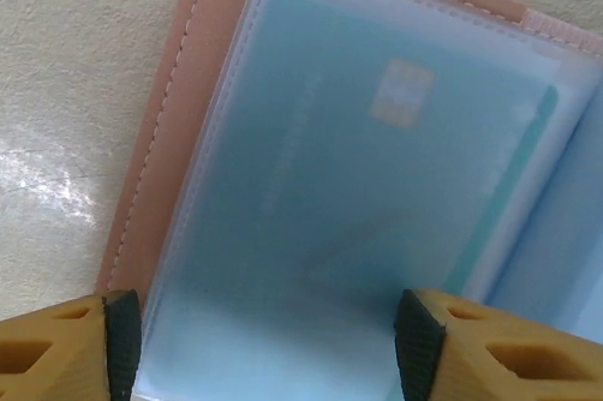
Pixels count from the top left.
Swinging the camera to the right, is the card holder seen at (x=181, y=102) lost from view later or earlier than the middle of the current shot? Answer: Earlier
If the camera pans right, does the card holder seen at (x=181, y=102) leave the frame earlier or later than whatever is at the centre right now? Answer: Earlier
